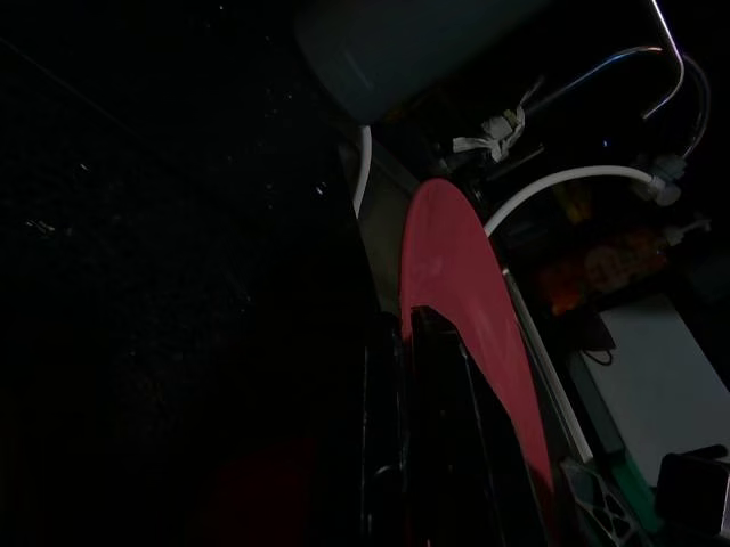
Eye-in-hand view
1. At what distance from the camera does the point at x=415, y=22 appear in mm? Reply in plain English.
Looks like 361 millimeters.
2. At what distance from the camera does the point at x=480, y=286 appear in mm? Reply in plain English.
Looks like 241 millimeters.
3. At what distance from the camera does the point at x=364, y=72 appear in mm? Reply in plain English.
Looks like 388 millimeters.
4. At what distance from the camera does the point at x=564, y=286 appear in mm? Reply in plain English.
Looks like 813 millimeters.
